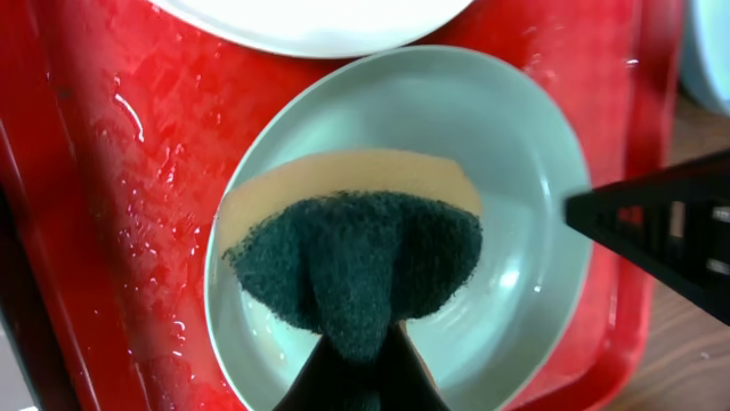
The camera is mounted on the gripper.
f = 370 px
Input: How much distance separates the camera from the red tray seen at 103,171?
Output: 0.128 meters.
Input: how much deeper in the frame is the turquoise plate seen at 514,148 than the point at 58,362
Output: 0.063 meters.
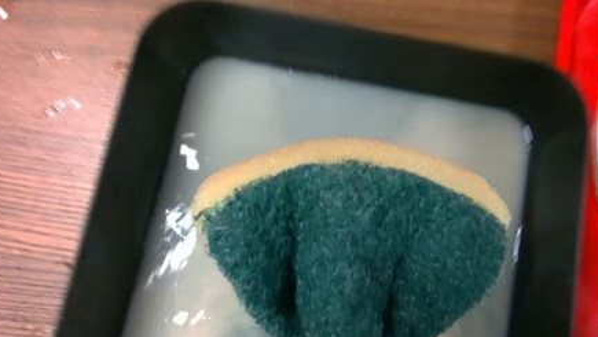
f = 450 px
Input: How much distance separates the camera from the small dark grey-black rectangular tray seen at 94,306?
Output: 0.185 meters.
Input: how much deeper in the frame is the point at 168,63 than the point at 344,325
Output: 0.137 meters.
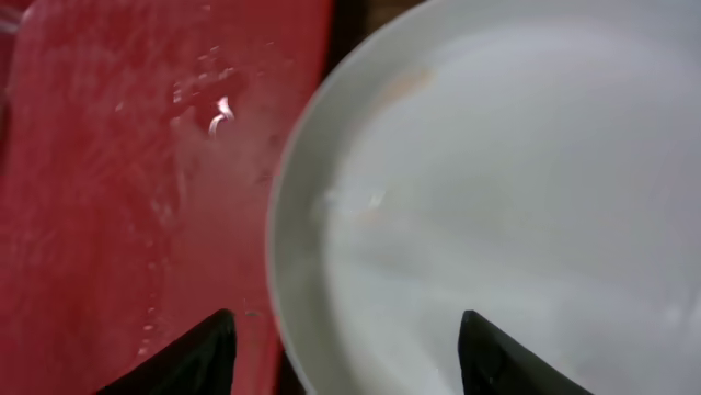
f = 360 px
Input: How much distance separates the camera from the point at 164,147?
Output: 0.211 meters.
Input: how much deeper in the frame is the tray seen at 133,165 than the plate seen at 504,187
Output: 0.076 meters.
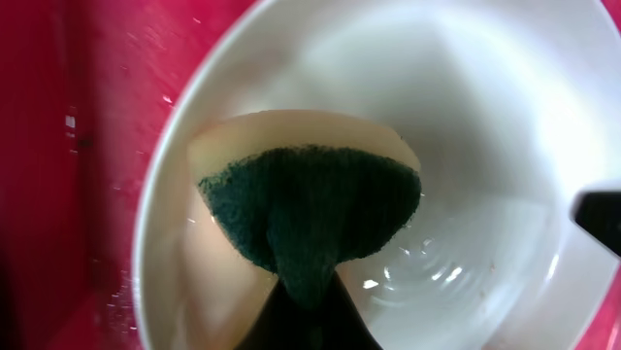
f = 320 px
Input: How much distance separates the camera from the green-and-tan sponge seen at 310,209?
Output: 0.077 meters.
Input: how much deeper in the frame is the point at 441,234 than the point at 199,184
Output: 0.039 meters.
